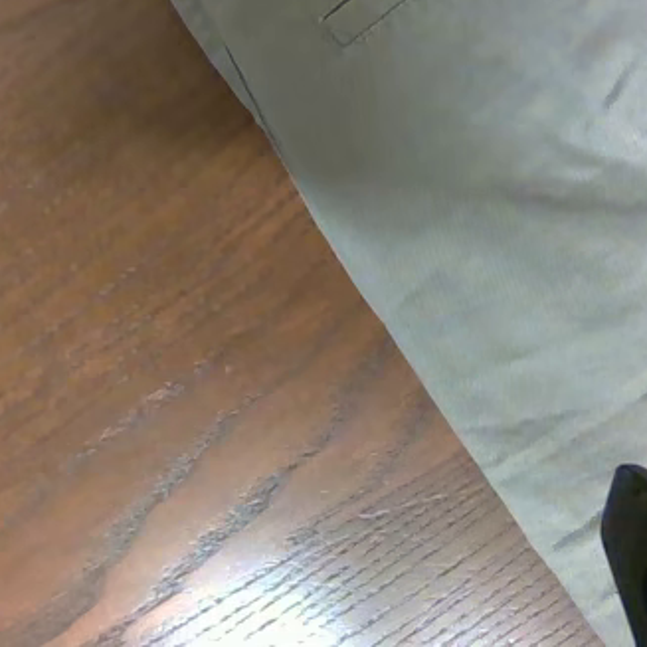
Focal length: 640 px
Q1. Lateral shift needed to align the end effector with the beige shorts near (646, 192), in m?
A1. Right: 0.105 metres

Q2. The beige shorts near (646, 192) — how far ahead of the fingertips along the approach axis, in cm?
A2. 10.9 centimetres

